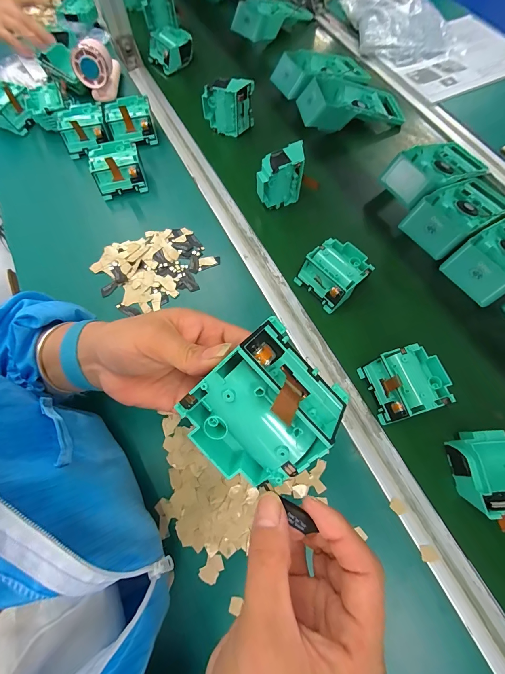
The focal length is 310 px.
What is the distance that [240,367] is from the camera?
0.172m

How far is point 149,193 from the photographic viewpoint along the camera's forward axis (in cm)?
52.2

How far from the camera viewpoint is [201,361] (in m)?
0.178

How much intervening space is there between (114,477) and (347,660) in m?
0.215

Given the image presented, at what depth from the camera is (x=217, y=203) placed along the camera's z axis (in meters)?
0.487

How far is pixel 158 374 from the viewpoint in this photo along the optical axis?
21.7cm

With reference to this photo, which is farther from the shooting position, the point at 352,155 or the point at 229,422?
the point at 352,155

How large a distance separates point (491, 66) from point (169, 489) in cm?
97.5

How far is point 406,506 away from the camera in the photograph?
32.2cm

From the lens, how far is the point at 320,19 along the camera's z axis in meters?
0.708

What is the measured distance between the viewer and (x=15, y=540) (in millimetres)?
154

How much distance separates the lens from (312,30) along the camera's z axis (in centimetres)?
70.3

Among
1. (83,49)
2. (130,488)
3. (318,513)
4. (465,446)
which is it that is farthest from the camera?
(83,49)

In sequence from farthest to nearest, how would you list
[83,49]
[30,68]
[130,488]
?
[30,68], [83,49], [130,488]

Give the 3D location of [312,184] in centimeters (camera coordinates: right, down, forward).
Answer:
(9.1, -23.1, 46.5)

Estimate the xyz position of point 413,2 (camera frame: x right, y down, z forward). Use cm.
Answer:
(32.8, -68.2, 62.8)

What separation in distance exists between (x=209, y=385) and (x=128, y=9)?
0.994m

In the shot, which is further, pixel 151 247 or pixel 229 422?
pixel 151 247

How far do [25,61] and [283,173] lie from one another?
1.854 ft

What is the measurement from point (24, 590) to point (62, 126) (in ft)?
2.004

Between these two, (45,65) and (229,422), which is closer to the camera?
(229,422)

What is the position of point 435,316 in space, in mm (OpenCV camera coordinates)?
(249, -27, 418)

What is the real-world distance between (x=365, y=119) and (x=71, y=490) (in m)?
0.673
